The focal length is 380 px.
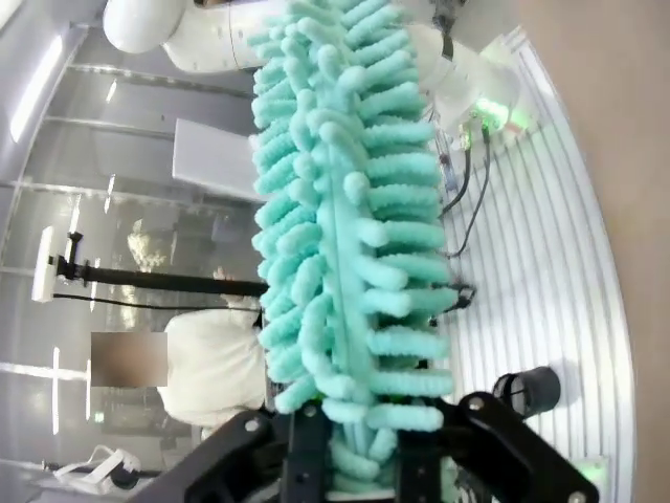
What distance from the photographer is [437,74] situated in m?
0.583

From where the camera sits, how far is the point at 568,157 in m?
0.544

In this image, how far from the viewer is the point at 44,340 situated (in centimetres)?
190.2

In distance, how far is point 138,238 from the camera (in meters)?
2.512

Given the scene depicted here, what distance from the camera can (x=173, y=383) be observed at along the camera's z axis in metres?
1.352

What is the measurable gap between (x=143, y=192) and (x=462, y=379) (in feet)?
8.947

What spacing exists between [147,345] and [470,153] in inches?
51.51

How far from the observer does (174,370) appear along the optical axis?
1.360 m

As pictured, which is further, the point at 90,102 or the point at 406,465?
the point at 90,102

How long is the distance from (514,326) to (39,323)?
2656 mm

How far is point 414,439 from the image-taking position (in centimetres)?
9.8

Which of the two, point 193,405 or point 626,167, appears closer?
point 626,167

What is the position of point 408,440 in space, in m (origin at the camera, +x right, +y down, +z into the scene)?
(0.021, 0.052, 0.097)

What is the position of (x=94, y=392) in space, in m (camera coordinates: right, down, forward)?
(-1.549, 0.861, 1.962)

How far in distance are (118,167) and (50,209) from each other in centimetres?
65.6

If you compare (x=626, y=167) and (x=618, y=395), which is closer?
(x=626, y=167)

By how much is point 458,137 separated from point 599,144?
39.7cm

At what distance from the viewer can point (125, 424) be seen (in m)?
1.981

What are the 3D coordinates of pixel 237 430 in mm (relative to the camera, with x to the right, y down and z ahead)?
(-30, 52, 103)

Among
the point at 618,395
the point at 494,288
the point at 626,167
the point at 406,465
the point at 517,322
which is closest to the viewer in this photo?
the point at 406,465

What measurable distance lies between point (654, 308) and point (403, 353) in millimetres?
371

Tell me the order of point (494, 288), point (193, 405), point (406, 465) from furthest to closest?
1. point (193, 405)
2. point (494, 288)
3. point (406, 465)

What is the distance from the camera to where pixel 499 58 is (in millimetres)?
664
